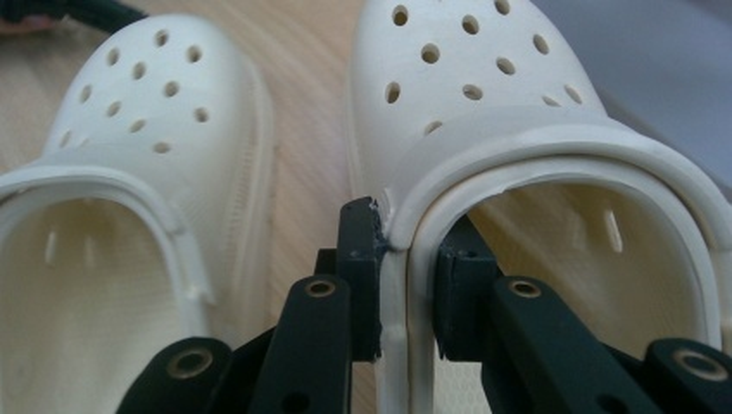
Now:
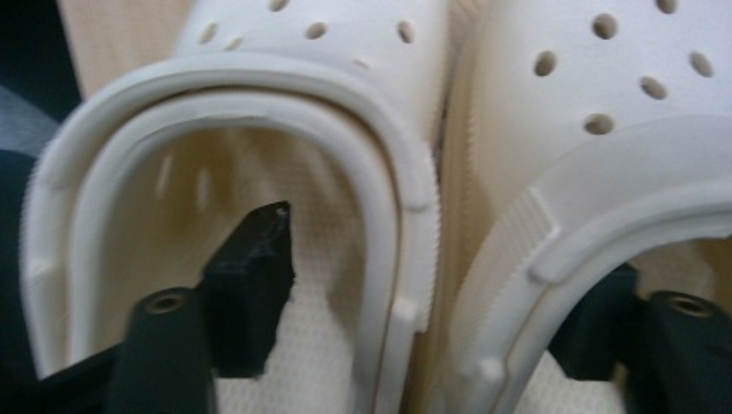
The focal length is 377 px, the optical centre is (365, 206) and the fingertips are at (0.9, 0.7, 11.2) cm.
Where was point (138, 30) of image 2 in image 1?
[23, 136]
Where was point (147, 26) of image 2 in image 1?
[31, 132]
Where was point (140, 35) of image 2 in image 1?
[23, 141]
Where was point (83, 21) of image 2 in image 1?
out of view
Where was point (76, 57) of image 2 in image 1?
out of view
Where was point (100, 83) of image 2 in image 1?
out of view
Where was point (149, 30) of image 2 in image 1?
[33, 135]
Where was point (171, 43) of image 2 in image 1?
[41, 150]
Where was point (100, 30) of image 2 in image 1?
out of view
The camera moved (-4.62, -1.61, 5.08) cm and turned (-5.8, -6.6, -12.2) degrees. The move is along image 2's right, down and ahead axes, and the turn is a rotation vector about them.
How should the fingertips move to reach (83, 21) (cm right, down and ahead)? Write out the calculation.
In image 1: out of view, so can't triangulate
Depth: about 21.0 cm
Right of the camera: about -15.9 cm
Down from the camera: about -10.4 cm
From the fingertips = (right, down, depth) - fingertips = (-15.9, -10.4, 21.0) - (0.9, 0.7, 11.2) = (-16.8, -11.1, 9.8) cm
Between the fingers? no
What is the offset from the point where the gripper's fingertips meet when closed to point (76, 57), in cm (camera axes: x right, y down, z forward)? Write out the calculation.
In image 1: out of view, so can't triangulate
Depth: about 20.4 cm
Right of the camera: about -15.8 cm
Down from the camera: about -8.2 cm
From the fingertips = (right, down, depth) - fingertips = (-15.8, -8.2, 20.4) - (0.9, 0.7, 11.2) = (-16.7, -8.9, 9.2) cm
Between the fingers? no
